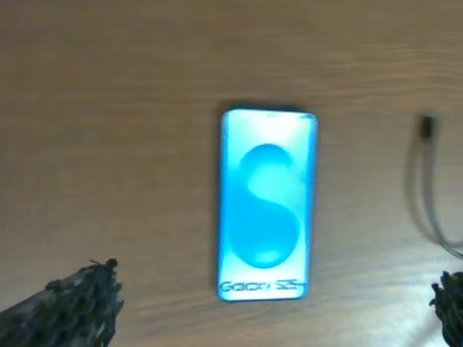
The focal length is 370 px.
Question: What's the approach distance from the fingertips to the phone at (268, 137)? No need to be exact.
Answer: 21 cm

Question: The phone, relative to the gripper: left side or right side?
Answer: left

